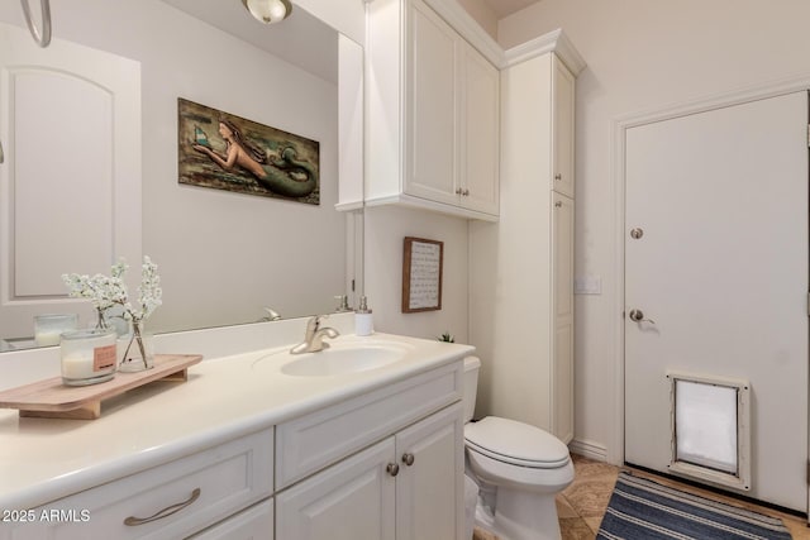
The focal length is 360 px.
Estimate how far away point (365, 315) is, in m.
1.577
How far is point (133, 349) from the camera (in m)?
0.896
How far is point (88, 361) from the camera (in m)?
0.763
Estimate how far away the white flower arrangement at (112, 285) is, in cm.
89.1
